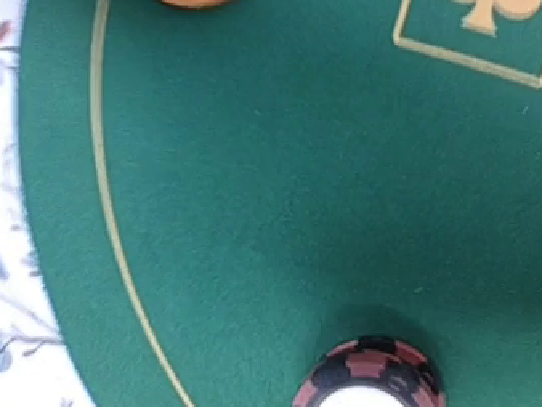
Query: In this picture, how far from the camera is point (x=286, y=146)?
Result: 150 millimetres.
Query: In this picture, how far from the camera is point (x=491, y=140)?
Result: 134 millimetres.
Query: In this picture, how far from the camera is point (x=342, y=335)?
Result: 151 millimetres.
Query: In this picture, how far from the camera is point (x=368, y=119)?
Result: 143 millimetres.
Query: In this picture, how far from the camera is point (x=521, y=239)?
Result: 134 millimetres.
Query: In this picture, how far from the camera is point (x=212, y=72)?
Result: 154 millimetres.
